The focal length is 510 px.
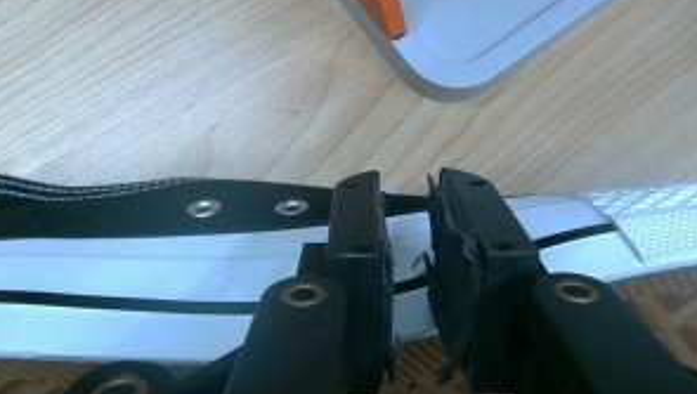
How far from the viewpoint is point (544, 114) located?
190 millimetres

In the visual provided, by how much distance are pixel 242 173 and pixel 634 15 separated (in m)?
0.164

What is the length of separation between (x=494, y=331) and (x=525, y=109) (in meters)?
0.128

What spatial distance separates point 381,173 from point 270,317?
0.381ft

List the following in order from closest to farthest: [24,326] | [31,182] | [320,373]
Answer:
[320,373] < [24,326] < [31,182]

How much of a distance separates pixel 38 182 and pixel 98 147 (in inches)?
0.89

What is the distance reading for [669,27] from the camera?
0.657 feet

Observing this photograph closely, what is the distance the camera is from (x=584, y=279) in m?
0.076

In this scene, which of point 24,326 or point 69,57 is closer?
point 24,326

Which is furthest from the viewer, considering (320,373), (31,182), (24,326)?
(31,182)

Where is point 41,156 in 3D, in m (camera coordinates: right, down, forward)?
(-0.105, -0.013, 0.182)

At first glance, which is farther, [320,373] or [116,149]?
[116,149]

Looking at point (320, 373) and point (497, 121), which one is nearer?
point (320, 373)

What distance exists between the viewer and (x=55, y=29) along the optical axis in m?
0.191

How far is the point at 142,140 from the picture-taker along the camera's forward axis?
184 millimetres

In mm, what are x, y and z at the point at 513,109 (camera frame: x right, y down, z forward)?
(62, -32, 190)

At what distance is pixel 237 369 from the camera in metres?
0.062

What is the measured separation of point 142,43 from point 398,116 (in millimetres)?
95

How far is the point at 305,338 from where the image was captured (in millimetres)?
68

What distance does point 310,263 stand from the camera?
0.094 metres

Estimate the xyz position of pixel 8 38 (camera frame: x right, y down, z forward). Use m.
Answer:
(-0.119, -0.055, 0.190)

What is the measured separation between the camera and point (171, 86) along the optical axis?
0.188 meters

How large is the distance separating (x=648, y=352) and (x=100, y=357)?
91 mm
